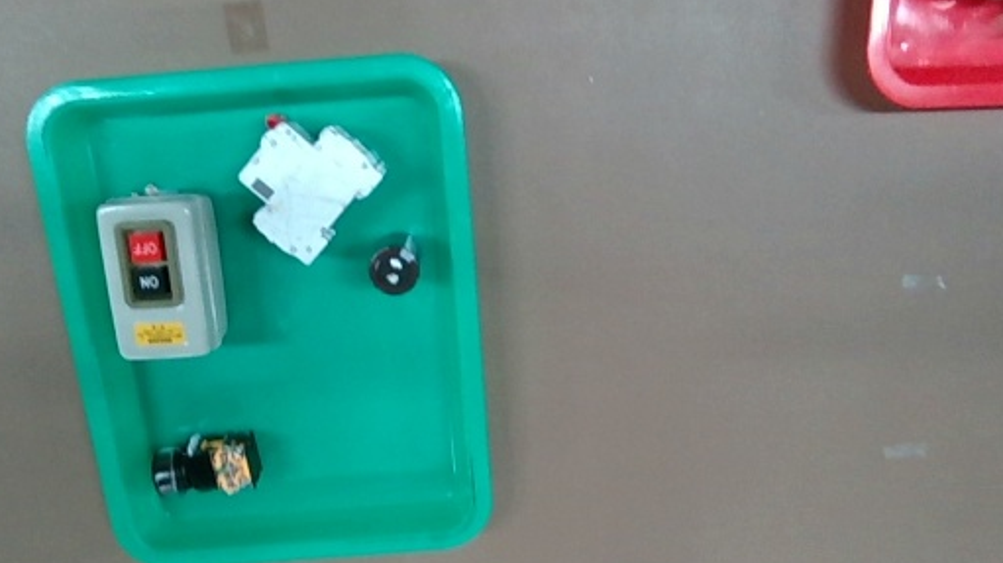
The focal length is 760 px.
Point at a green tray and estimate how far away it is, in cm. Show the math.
Pixel: (356, 383)
Endpoints: (240, 67), (281, 560)
Span in pixels = √((281 − 240)² + (560 − 67)²) = 495 px
Actual span ≈ 33.0 cm
Distance from the camera = focal length × actual span ÷ span in pixels = 760 × 33.0 ÷ 495 = 50.7 cm
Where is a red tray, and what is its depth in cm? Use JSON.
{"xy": [945, 50], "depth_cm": 47.0}
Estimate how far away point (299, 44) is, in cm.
46.5
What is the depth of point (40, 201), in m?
0.46
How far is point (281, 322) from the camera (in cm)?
51.4
